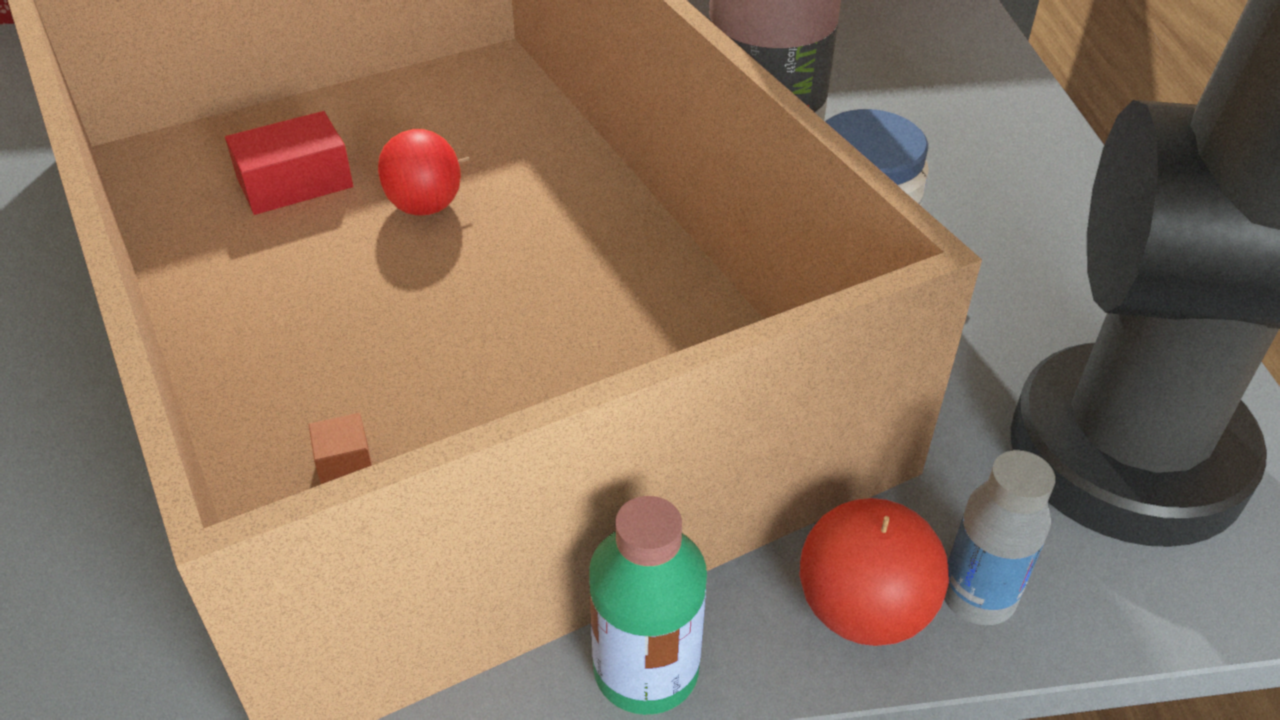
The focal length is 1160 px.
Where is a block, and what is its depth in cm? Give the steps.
Position in the image: (339, 447)
Edges: (313, 454), (366, 442)
Size in pixels = √((366 - 313)² + (454 - 442)²) = 54 px
True size ≈ 3.0 cm
Depth = focal length · true size / size in pixels = 1160 · 3.0 / 54 = 64.4 cm
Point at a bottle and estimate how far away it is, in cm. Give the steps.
Position in the image: (1000, 539)
Edges: (961, 522), (1039, 553)
Size in pixels = √((1039 - 961)² + (553 - 522)²) = 84 px
True size ≈ 4.1 cm
Depth = focal length · true size / size in pixels = 1160 · 4.1 / 84 = 56.6 cm
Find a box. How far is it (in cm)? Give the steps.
Position in the image: (289, 162)
Edges: (236, 176), (344, 146)
Size in pixels = √((344 - 236)² + (176 - 146)²) = 112 px
True size ≈ 8.1 cm
Depth = focal length · true size / size in pixels = 1160 · 8.1 / 112 = 83.9 cm
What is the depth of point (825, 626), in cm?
62.8
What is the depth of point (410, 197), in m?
0.839
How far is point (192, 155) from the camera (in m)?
0.930
